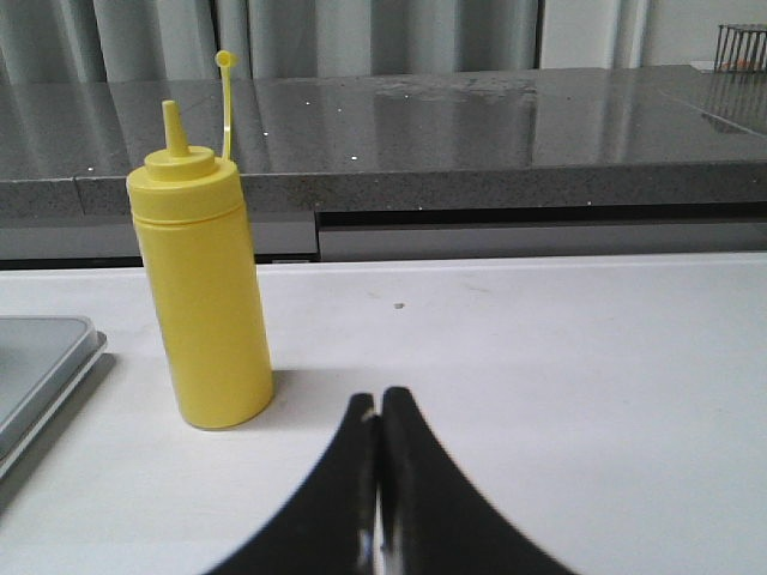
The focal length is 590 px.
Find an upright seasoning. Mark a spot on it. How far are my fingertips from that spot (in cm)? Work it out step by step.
Where the fingertips would meet: pixel (394, 435), depth ≈ 11.7 cm
Upright seasoning: pixel (204, 288), depth ≈ 33.3 cm
Forward = object depth - fingertip depth = 33.3 - 11.7 = 21.6 cm
Right of the fingertips ≈ -10.2 cm
Down from the fingertips ≈ -2.4 cm
Straight-line distance = √(forward² + right² + down²) = √(21.6² + (-10.2)² + (-2.4)²) = 24.0 cm
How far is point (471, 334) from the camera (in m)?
0.473
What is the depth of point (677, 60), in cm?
108.6
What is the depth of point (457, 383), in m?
0.417
